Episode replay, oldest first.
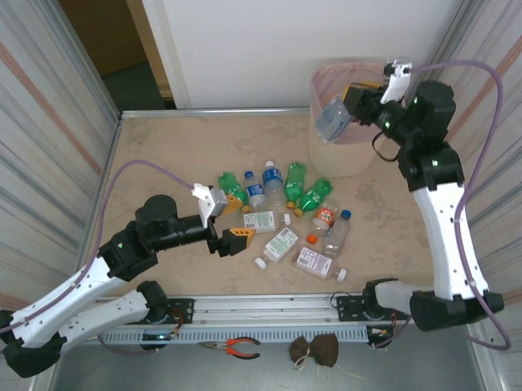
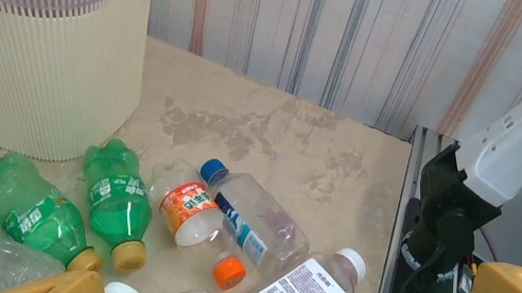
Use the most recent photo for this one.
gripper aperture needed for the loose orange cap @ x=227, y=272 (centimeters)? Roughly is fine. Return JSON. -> {"result_cm": 3}
